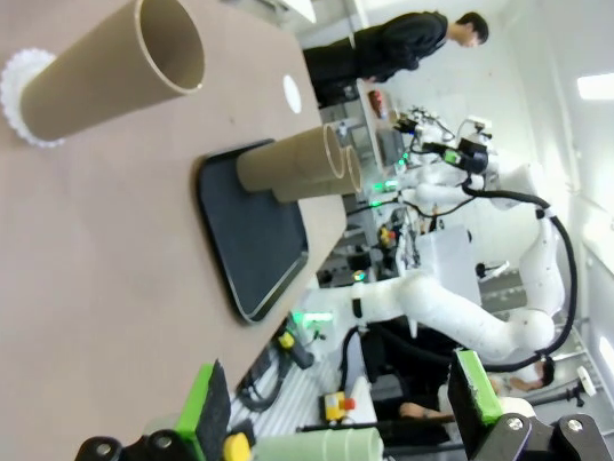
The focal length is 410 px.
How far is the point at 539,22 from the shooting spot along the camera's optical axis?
11.433 feet

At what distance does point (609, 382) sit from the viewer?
3.328 m

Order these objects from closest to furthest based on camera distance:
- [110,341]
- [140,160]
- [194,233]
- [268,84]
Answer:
[110,341] → [140,160] → [194,233] → [268,84]

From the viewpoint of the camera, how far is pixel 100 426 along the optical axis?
0.321 metres

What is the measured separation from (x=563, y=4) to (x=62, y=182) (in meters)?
4.098

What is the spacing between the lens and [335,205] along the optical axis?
118.3 centimetres

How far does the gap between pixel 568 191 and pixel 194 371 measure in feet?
15.491

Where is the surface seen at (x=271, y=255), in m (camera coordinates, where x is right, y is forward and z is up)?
(-0.062, 0.725, -0.044)

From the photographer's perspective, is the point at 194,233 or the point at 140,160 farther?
the point at 194,233

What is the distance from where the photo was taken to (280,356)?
100.0 centimetres

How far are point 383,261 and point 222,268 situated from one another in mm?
2362

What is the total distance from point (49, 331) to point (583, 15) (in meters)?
3.893

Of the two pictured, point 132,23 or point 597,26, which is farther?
point 597,26

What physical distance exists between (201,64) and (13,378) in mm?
291

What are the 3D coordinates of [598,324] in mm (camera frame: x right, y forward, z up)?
(3198, 3703, -1049)

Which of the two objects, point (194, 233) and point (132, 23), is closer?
point (132, 23)

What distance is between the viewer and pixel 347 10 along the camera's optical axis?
11.704 feet

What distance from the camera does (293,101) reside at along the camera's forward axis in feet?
3.302

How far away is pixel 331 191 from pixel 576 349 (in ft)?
15.965

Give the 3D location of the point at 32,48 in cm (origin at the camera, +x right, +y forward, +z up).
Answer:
(-26.2, 30.8, 17.1)

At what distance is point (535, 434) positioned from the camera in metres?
0.079

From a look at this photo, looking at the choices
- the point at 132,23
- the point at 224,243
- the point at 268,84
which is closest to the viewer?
the point at 132,23

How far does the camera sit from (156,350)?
41.9 centimetres
